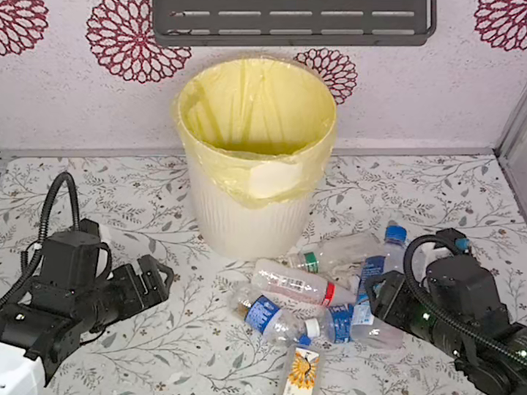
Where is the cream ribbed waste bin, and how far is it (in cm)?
(257, 171), 82.6 cm
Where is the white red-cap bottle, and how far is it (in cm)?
(297, 280), 96.0 cm
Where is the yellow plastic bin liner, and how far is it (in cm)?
(258, 129), 107.9 cm
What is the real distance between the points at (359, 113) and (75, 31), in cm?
62.9
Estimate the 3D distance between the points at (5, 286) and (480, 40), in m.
1.033
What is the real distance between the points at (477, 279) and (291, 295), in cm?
43.2
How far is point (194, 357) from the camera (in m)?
0.928
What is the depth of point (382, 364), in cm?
92.0
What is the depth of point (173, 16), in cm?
102.4
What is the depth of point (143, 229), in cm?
110.6
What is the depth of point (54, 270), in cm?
60.6
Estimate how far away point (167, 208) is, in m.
1.136
